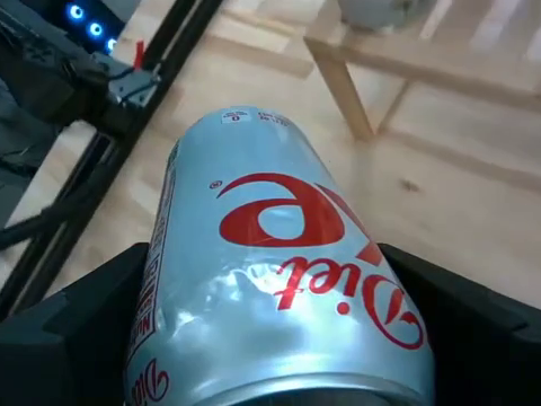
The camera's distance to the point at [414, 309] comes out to 77 mm.
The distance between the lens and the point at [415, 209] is 353 mm.
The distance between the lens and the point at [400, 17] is 215 mm.
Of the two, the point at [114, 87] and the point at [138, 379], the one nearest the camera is the point at [138, 379].
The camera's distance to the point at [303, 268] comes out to 70 mm.
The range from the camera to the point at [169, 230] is 91 mm.
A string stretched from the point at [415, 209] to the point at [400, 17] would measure 187 mm.
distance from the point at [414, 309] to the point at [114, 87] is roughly 534 mm
